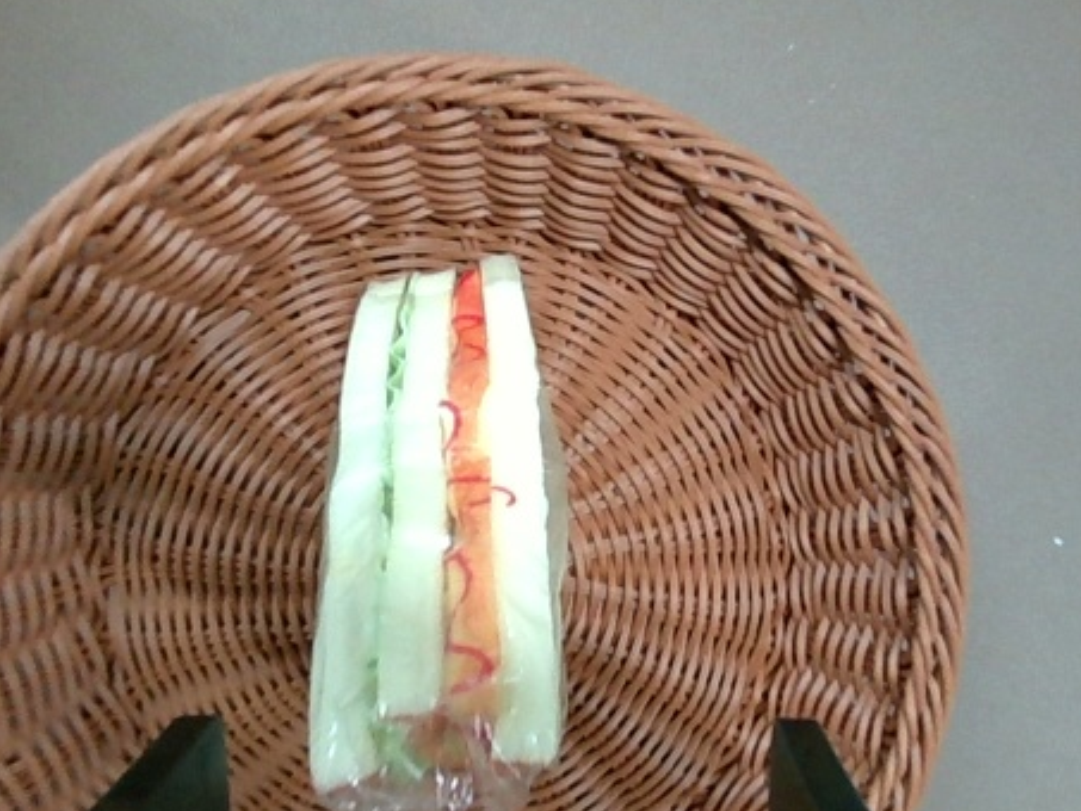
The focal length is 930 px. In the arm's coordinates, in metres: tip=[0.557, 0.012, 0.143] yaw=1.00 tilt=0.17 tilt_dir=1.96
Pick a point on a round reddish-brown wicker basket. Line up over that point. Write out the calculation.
Round reddish-brown wicker basket: at (91, 449)
Where the gripper would land: (503, 703)
Gap right in the picture: about -0.120 m
Gap up in the picture: about 0.048 m
Picture right, in the arm's axes = (cos(yaw), sin(yaw)) = (cos(1.00), sin(1.00)) = (0.540, 0.841)
Picture up, in the arm's axes = (-sin(yaw), cos(yaw)) = (-0.841, 0.540)
Move = gap right * picture right + gap up * picture up = -0.120 * (0.540, 0.841) + 0.048 * (-0.841, 0.540) = (-0.105, -0.075) m
Target = tip + move = (0.557, 0.012) + (-0.105, -0.075) = (0.452, -0.063) m
Distance to move = sqrt((-0.105)^2 + (-0.075)^2) = 0.129 m
Lined up already (within 0.02 m)? 0.129 >= 0.02, so no
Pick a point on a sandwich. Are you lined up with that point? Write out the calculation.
Sandwich: at (440, 545)
Where the gripper would land: (503, 703)
Gap right in the picture: about -0.013 m
Gap up in the picture: about 0.029 m
Picture right, in the arm's axes = (cos(yaw), sin(yaw)) = (cos(1.00), sin(1.00)) = (0.540, 0.841)
Picture up, in the arm's axes = (-sin(yaw), cos(yaw)) = (-0.841, 0.540)
Move = gap right * picture right + gap up * picture up = -0.013 * (0.540, 0.841) + 0.029 * (-0.841, 0.540) = (-0.031, 0.005) m
Target = tip + move = (0.557, 0.012) + (-0.031, 0.005) = (0.526, 0.017) m
Distance to move = sqrt((-0.031)^2 + 0.005^2) = 0.031 m
Lined up (within 0.02 m)? 0.031 >= 0.02, so no
